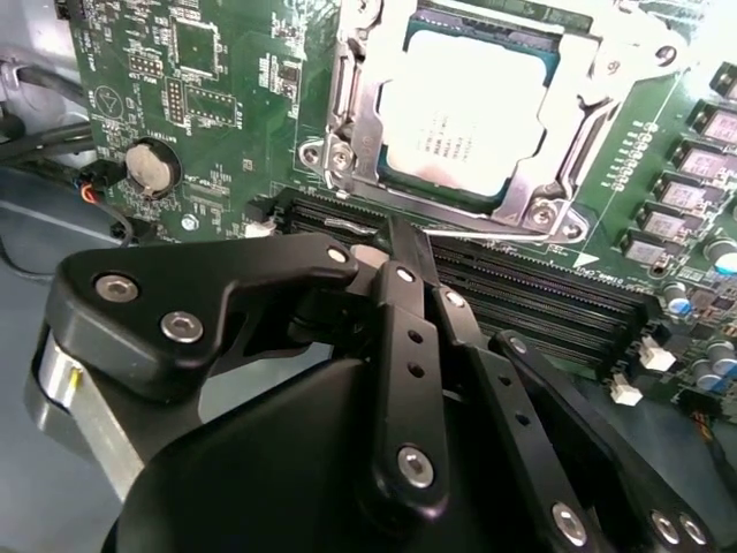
what depth is the surface at (x=296, y=62) at
[centimetres] Roughly is fine. Answer in JSON. Answer: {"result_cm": 15}
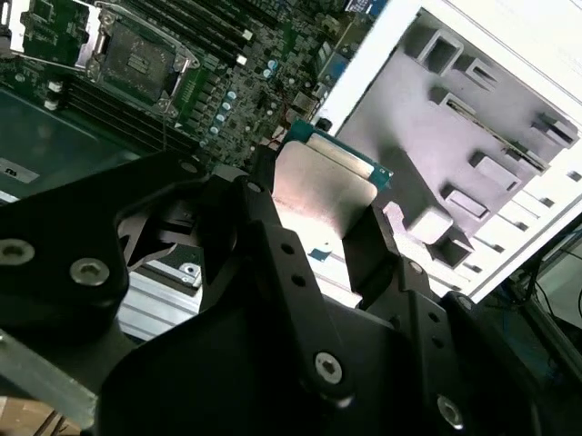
what depth is the surface at (x=421, y=251) at
[centimetres] Roughly is fine. Answer in JSON. Answer: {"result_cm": 47}
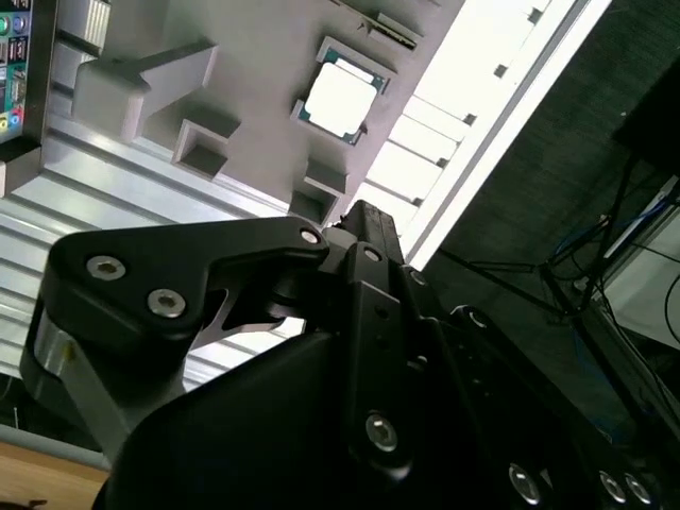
what depth is the surface at (x=301, y=210) at
[centimetres] Roughly is fine. Answer in JSON. Answer: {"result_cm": 34}
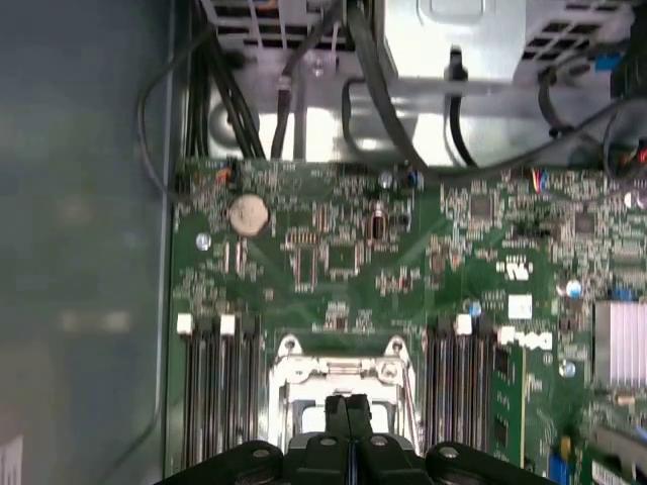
what depth is the surface at (x=553, y=415) at
[centimetres] Roughly is fine. Answer in JSON. Answer: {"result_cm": 21}
